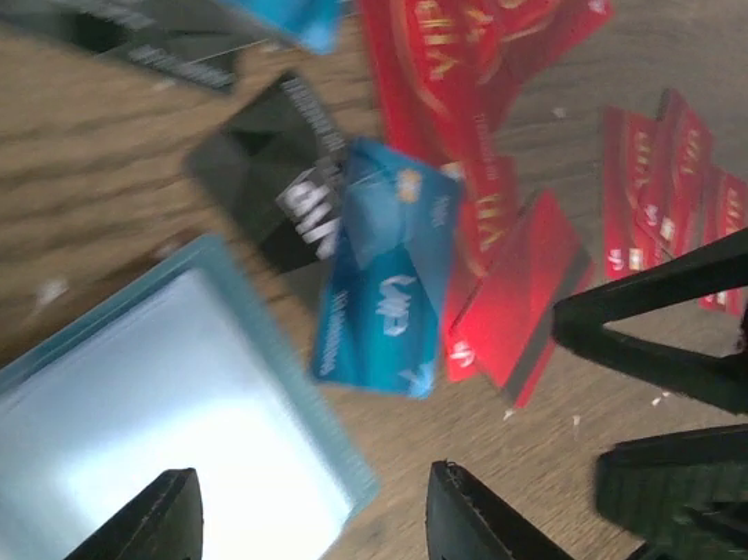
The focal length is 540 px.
Does nudging the bright blue card seen at <387, 264> on its left side, as the camera sees it, move it farther or closer, relative to the black card seen at <271, 168>?
farther

Is it untrue that the bright blue card seen at <387, 264> is not right of the black card seen at <271, 168>?
yes

